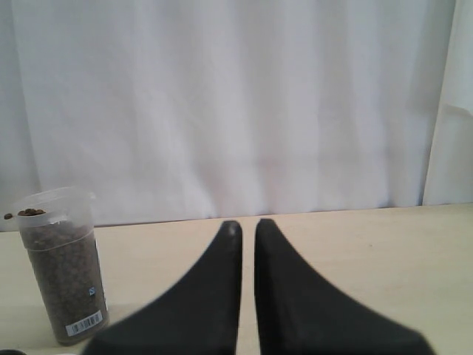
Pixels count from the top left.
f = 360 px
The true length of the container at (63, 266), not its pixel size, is 18 centimetres.
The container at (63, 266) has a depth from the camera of 40 centimetres.
